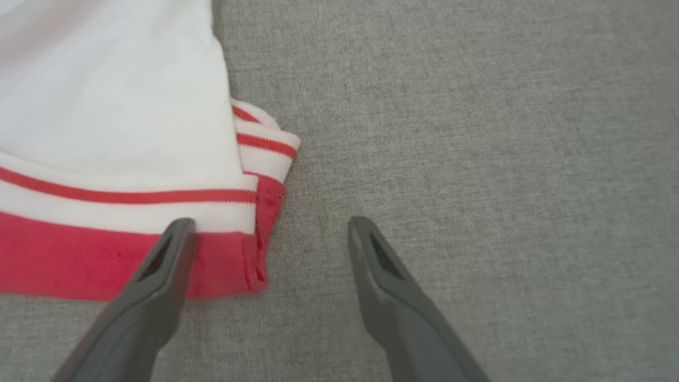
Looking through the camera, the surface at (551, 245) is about 5.1 inches away.
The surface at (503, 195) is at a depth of 5.2 inches.
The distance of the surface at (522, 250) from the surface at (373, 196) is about 1.9 inches.
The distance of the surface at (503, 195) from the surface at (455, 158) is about 0.8 inches.
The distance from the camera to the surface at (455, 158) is 5.4 inches.
